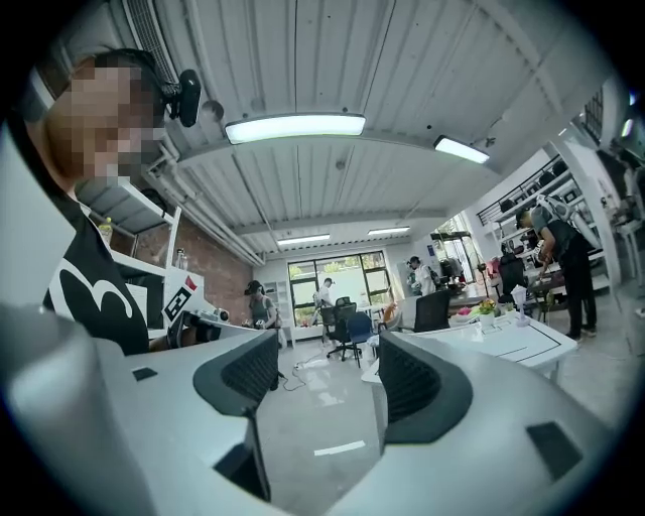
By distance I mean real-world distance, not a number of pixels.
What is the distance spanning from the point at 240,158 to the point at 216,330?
2125 mm

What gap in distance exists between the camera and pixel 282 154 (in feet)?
5.421

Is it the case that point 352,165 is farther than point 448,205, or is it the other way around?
point 448,205

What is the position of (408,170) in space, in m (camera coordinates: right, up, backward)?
(1.448, 1.479, -2.161)

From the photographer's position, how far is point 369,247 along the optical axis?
494.6cm

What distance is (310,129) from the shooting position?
108.7 centimetres

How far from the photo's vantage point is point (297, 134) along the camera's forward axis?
1.113 meters

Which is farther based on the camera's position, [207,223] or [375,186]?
[375,186]

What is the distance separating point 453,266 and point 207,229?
7463mm

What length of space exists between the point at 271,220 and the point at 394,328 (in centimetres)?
290.0

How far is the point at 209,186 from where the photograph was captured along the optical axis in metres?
1.820

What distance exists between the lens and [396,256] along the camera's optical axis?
16.207 feet

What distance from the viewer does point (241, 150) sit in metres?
1.297

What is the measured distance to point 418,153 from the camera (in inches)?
70.91

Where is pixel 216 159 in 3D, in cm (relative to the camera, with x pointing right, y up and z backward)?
(-131.2, 122.0, -145.8)

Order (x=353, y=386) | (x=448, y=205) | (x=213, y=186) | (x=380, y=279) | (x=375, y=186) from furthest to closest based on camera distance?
(x=380, y=279) > (x=448, y=205) > (x=375, y=186) > (x=213, y=186) > (x=353, y=386)

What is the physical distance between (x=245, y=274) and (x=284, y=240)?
1.677 meters
